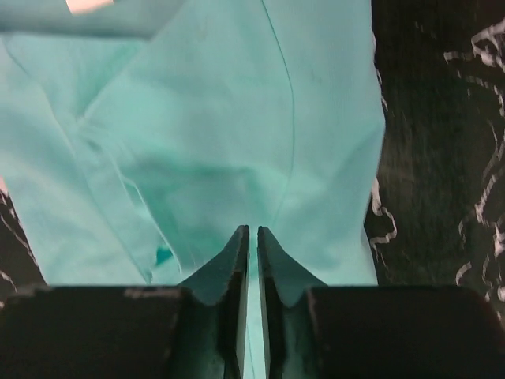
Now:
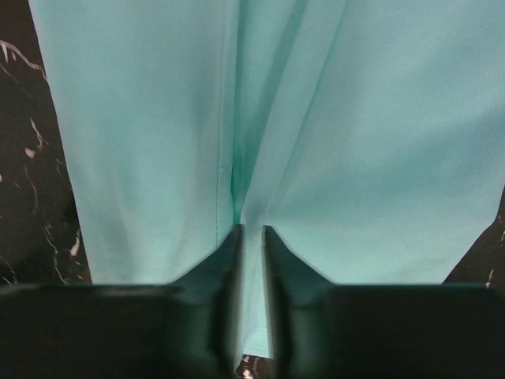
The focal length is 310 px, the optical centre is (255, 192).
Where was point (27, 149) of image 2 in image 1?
out of view
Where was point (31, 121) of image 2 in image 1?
out of view
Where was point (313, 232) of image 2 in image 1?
out of view
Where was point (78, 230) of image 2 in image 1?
out of view
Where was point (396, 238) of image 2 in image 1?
out of view
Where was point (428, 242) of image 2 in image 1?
out of view
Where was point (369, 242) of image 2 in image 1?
out of view
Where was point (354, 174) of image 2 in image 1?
out of view
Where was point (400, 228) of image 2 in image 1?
out of view
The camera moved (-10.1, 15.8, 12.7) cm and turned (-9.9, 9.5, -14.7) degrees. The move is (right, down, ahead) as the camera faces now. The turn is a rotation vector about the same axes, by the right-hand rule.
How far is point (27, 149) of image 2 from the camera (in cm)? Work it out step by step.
Same point in image 1: out of view, so can't triangulate
Depth ≈ 18.8 cm
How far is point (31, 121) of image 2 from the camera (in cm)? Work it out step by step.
Same point in image 1: out of view, so can't triangulate
Depth ≈ 17.9 cm
